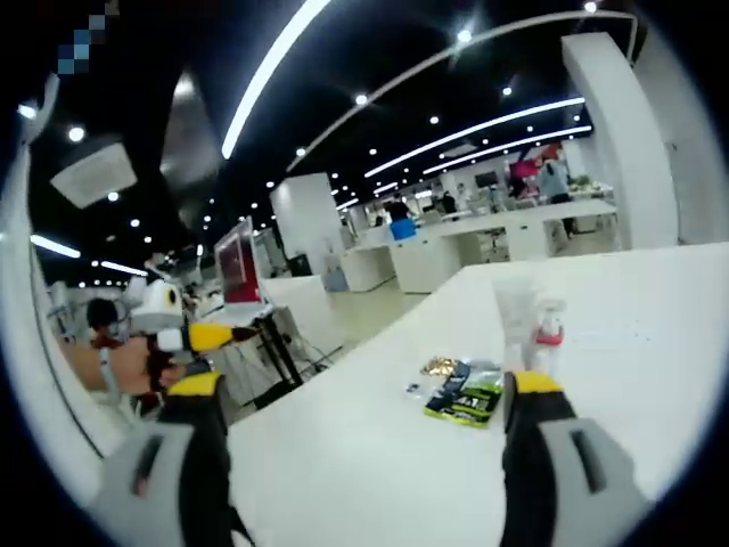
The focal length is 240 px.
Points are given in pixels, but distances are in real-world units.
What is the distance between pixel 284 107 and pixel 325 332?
108.37 inches

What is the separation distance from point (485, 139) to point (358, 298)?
4854mm

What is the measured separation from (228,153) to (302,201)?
219.1 centimetres

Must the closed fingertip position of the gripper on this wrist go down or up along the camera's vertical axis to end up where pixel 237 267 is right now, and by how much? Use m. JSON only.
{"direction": "up", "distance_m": 0.067}

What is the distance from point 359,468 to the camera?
25.3cm

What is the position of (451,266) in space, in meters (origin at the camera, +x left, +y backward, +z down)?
(-1.004, -2.685, -0.060)

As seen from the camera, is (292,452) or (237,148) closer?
(292,452)

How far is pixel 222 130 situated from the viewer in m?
2.166

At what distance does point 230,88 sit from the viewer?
1585 mm

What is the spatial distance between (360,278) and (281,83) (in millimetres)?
3032

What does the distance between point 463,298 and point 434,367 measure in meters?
0.356

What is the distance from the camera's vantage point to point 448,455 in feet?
0.775

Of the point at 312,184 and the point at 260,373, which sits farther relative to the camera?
the point at 312,184

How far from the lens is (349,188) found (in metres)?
5.137

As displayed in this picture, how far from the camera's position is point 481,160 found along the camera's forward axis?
4.847 metres

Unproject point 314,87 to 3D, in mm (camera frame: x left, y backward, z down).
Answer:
(613, -2182, -2202)

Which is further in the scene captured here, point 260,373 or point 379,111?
point 379,111

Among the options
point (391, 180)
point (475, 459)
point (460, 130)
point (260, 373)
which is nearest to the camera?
point (475, 459)

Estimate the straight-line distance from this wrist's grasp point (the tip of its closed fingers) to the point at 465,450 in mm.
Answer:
245

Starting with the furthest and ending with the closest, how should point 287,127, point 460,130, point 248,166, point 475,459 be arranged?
point 460,130 → point 248,166 → point 287,127 → point 475,459

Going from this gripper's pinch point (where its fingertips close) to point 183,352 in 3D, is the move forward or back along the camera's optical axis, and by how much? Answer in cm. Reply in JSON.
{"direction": "forward", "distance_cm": 7.6}

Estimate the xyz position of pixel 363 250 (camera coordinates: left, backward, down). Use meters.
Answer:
(0.037, -3.793, -0.335)

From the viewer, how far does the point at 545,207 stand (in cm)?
226.4

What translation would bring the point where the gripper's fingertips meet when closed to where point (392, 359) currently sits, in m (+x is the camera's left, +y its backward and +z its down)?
(-0.050, -0.405, 0.152)

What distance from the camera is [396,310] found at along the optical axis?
2.728 metres

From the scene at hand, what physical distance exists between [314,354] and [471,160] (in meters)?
5.451

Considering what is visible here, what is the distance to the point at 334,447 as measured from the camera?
0.305 metres
